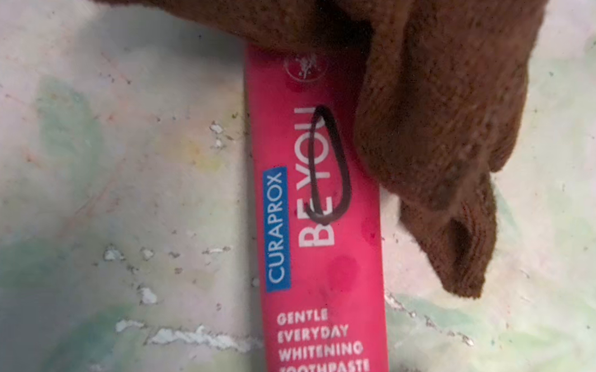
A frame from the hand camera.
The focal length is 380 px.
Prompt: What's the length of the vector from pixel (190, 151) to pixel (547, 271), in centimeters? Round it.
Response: Somewhere around 12 cm.

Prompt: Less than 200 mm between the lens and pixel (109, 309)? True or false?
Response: true

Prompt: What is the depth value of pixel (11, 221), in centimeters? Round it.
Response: Somewhere near 12 cm.

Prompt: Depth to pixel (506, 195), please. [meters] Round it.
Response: It's roughly 0.12 m from the lens.

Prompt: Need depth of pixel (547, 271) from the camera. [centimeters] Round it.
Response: Looks like 11 cm.

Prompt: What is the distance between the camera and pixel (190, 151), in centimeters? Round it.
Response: Estimated at 12 cm.

